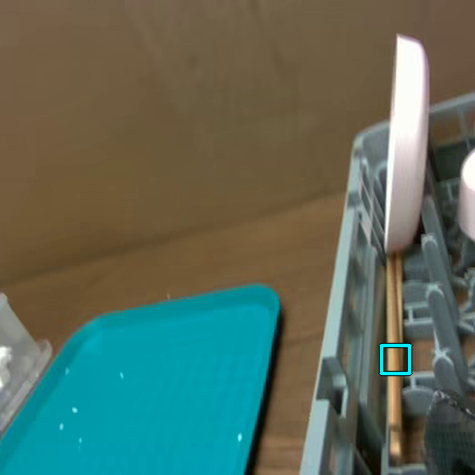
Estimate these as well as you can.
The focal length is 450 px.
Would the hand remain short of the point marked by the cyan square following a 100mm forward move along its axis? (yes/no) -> Yes
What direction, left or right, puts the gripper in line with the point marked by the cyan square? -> Right
